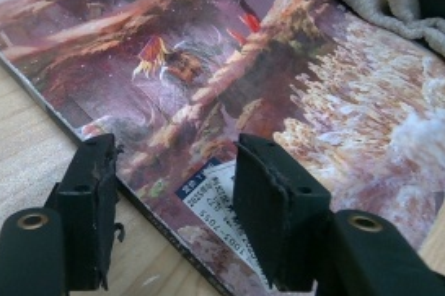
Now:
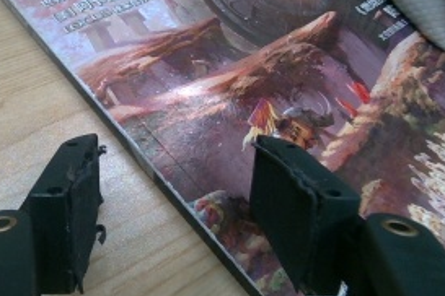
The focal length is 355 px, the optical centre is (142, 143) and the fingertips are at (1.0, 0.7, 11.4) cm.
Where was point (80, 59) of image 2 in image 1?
out of view
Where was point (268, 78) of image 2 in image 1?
[162, 16]
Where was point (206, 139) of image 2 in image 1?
[96, 72]
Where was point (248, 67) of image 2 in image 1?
[143, 7]
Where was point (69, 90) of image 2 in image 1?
out of view
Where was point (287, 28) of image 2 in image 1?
out of view
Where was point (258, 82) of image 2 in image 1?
[152, 20]
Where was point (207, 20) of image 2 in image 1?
out of view
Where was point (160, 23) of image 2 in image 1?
out of view
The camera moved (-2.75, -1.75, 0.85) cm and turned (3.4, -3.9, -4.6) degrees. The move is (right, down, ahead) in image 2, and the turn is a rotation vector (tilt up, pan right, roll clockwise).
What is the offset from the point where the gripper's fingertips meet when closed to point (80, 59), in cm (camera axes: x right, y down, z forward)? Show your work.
Match in image 1: out of view, so can't triangulate
Estimated depth ≈ 13.6 cm
Right of the camera = (x - centre x) · depth / focal length = (80 - 142) · 13.6 / 355 = -2.4 cm
Down from the camera = (y - centre y) · depth / focal length = (59 - 143) · 13.6 / 355 = -3.2 cm
From the fingertips = (right, down, depth) - fingertips = (-2.4, -3.2, 13.6) - (1.0, 0.7, 11.4) = (-3.4, -3.9, 2.2) cm
Would the fingertips close on that exact spot? no
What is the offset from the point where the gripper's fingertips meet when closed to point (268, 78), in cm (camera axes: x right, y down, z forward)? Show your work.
Match in image 1: (162, 16)
Lens distortion: small
With the camera's turn undone = (162, 16) rotated by (-3.4, 3.9, 4.6) degrees = (195, 41)
Parallax in x = 195 - 268 = -73 px
Pixels from centre = 195 - 142 = 53 px
Depth = (focal length · move right - pixels from centre · move ahead) / parallax = (355 · (-2.75) - 53 · 0.85) / (-73) = (-976.25 - 45.05) / (-73) = -1021.3 / (-73) = 14.0 cm
Right of the camera = (x - centre x) · depth / focal length = (268 - 142) · 14.0 / 355 = 5.0 cm
Down from the camera = (y - centre y) · depth / focal length = (78 - 143) · 14.0 / 355 = -2.6 cm
From the fingertips = (right, down, depth) - fingertips = (5.0, -2.6, 14.0) - (1.0, 0.7, 11.4) = (4.0, -3.3, 2.6) cm
Would the fingertips close on that exact spot? no
